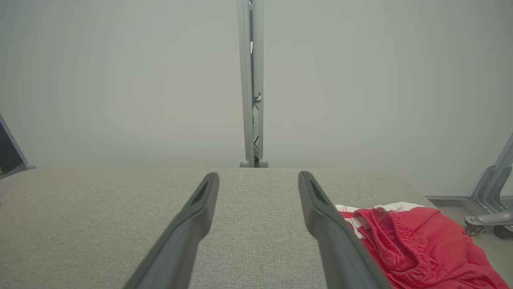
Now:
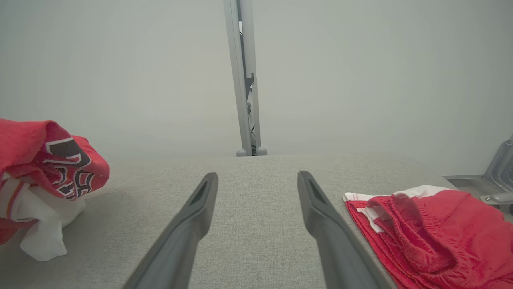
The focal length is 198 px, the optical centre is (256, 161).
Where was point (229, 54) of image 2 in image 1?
[240, 75]
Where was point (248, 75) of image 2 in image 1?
[256, 94]
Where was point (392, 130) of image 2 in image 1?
[385, 150]
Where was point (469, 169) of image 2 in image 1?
[456, 191]
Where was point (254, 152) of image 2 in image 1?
[256, 164]
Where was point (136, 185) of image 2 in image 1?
[155, 188]
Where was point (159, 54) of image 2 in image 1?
[176, 71]
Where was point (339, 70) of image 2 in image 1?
[337, 94]
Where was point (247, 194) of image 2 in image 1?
[252, 202]
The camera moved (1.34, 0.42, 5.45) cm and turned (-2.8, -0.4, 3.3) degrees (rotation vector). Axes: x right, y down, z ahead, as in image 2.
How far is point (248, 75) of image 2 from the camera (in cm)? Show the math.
Same point in image 1: (256, 94)
Lens distortion: small
Without the rotation = (256, 94) rotated by (2.8, 0.4, -3.3) degrees = (253, 83)
Disparity in y = 83 - 75 = 8 px, too small to triangulate
Estimated depth ≈ 62.9 cm
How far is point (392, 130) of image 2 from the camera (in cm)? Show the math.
Same point in image 1: (385, 150)
Lens distortion: small
Without the rotation = (385, 150) rotated by (2.8, 0.4, -3.3) degrees = (386, 133)
Disparity in x = 386 - 392 = -6 px, too small to triangulate
Estimated depth ≈ 69.3 cm
